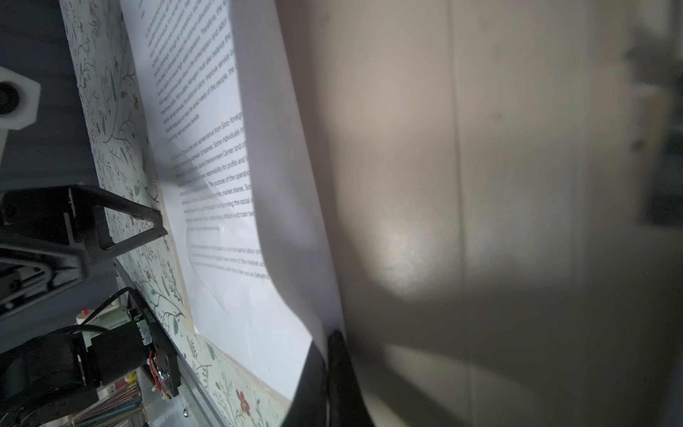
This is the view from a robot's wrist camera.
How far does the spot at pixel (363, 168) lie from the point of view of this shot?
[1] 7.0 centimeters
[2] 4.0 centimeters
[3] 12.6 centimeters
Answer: [1] 7.0 centimeters
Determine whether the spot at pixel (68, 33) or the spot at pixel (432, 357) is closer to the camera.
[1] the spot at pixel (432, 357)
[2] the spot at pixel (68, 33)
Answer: [1] the spot at pixel (432, 357)
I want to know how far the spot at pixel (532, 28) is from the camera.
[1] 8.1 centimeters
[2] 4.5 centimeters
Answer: [2] 4.5 centimeters
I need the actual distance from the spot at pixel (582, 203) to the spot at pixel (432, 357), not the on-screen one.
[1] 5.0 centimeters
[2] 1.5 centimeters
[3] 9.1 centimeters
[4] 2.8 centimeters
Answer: [1] 5.0 centimeters
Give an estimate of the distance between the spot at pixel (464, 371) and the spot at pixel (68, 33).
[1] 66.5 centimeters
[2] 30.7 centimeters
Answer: [1] 66.5 centimeters
